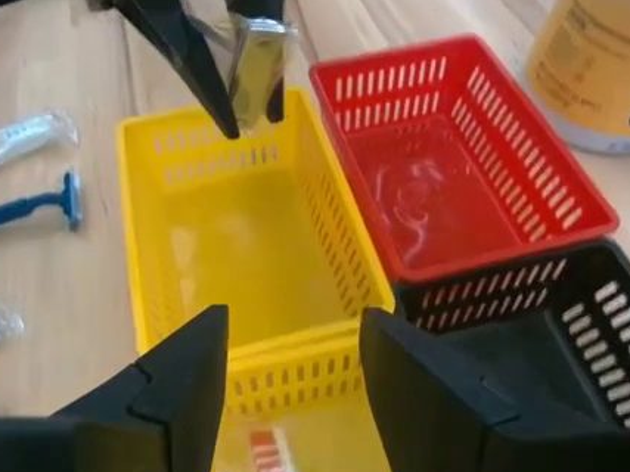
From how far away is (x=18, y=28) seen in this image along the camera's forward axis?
39.7 centimetres

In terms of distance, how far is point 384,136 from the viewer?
34.1 centimetres

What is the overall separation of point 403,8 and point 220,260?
0.285 metres

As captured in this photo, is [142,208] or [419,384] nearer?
[419,384]

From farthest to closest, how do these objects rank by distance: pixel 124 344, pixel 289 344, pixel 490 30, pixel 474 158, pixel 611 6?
1. pixel 490 30
2. pixel 474 158
3. pixel 611 6
4. pixel 124 344
5. pixel 289 344

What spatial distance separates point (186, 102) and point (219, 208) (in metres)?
0.104

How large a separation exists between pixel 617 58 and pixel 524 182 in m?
0.085

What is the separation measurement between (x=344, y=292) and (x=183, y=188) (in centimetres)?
12.7

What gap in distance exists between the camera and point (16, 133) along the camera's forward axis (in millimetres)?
324

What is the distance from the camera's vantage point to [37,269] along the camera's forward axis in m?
0.276

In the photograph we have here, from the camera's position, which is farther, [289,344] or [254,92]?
[289,344]

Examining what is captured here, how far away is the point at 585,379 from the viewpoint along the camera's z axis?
25.7cm

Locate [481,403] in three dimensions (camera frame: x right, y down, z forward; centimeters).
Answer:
(2.2, 2.2, 6.6)

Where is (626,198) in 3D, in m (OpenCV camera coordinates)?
(0.194, -0.023, 0.325)

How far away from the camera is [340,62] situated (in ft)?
0.979

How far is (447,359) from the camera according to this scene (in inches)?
3.20

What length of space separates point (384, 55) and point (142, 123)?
15.4 cm

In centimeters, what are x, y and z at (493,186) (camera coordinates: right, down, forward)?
(11.1, -3.1, 31.7)

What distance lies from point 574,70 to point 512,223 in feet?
0.334

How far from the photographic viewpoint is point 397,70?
0.316 metres

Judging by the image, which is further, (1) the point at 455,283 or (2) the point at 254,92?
(1) the point at 455,283

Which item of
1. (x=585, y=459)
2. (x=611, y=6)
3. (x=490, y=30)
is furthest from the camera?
(x=490, y=30)

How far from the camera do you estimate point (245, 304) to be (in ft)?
0.882
